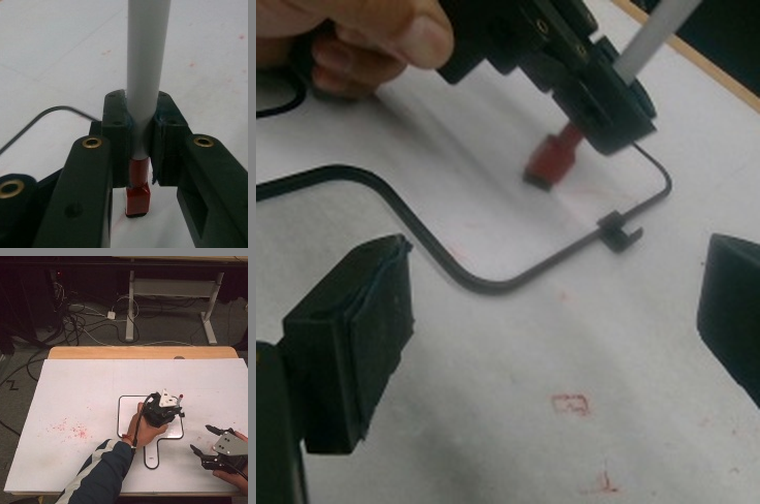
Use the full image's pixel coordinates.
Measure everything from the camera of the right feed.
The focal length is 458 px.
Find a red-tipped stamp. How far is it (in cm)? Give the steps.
Pixel: (552, 162)
Edge pixels: (540, 146), (569, 167)
Span in pixels = √((569 - 540)² + (167 - 146)²) = 36 px
True span ≈ 1.6 cm
Distance from the camera = focal length × true span / span in pixels = 458 × 1.6 / 36 = 20.4 cm
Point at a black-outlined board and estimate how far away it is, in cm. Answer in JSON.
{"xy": [423, 225], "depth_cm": 18.3}
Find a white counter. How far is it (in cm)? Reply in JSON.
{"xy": [517, 463], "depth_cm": 14.2}
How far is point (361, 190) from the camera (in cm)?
18.8
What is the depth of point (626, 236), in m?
0.219
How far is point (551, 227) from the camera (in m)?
0.208
